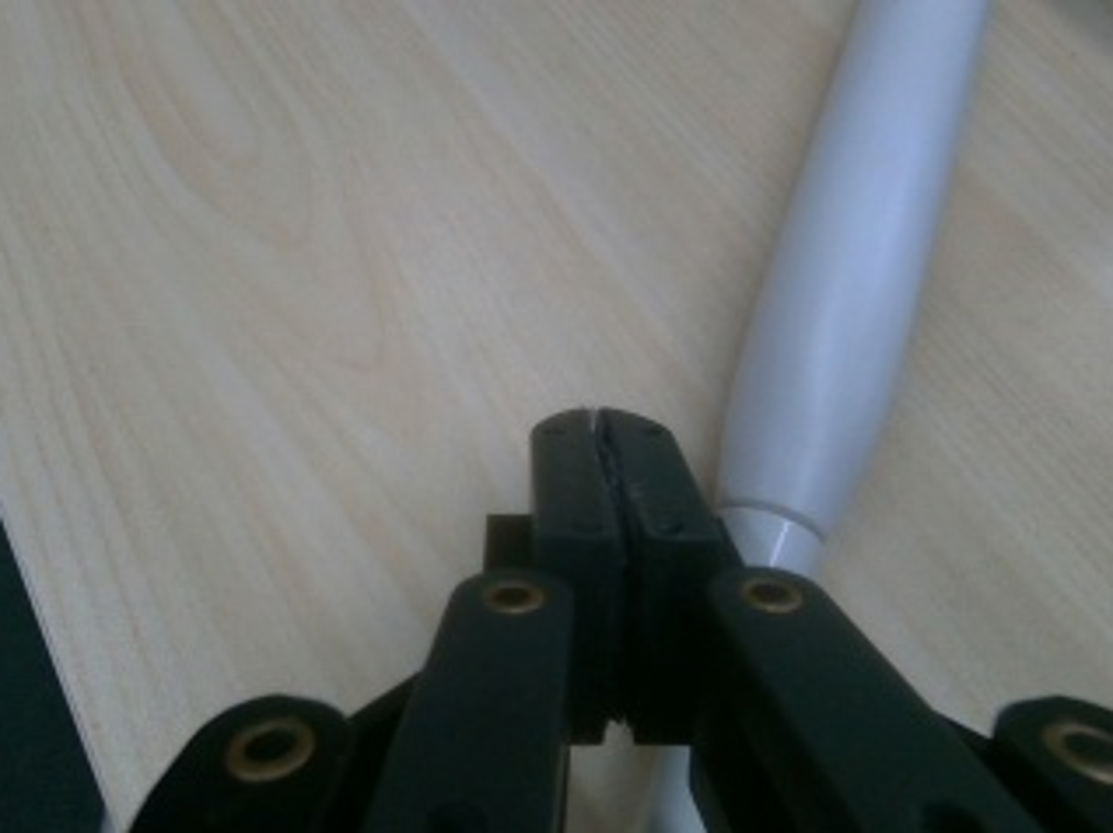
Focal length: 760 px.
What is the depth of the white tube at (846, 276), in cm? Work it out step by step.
Actual span ≈ 2.4 cm
Endpoints: (775, 256), (917, 296)
Span in the image = √((917 − 775)² + (296 − 256)²) = 148 px
Depth = focal length × actual span ÷ span in the image = 760 × 2.4 ÷ 148 = 12.3 cm
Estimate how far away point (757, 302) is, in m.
0.14
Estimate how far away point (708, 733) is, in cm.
7.1
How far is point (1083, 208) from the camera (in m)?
0.16
